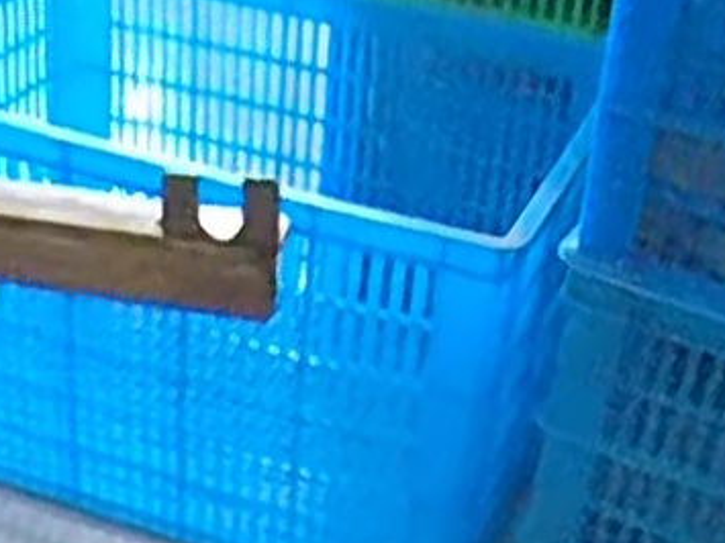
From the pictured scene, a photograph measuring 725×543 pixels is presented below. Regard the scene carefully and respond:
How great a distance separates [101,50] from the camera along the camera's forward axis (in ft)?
5.80

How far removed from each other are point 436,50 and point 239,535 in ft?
1.97

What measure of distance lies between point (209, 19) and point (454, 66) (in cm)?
30.7

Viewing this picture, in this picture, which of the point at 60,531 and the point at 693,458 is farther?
the point at 60,531

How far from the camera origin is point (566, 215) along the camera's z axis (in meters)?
1.07

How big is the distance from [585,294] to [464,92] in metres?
0.60

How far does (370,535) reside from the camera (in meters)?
1.29

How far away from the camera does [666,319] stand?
107.3 centimetres

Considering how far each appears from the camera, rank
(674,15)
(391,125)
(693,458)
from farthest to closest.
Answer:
(391,125) > (693,458) > (674,15)

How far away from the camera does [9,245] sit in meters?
0.43

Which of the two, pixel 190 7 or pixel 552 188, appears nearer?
pixel 552 188

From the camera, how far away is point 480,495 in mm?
1193

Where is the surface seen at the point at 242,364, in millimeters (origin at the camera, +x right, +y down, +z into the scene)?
(-103, 80, 1243)

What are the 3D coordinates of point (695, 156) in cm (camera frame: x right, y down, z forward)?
(23.8, -8.3, 103.8)

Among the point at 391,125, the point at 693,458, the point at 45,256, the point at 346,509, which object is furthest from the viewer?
the point at 391,125

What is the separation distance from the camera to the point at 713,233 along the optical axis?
1027mm

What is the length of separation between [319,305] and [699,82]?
0.35 meters

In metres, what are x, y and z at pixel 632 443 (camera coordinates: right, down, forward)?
(0.210, 0.134, 1.127)

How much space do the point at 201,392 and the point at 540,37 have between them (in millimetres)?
567

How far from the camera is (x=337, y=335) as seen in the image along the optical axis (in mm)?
1175

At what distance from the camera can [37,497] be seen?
4.653 ft

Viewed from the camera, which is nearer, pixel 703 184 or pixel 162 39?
pixel 703 184

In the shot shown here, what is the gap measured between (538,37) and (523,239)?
53.5 cm
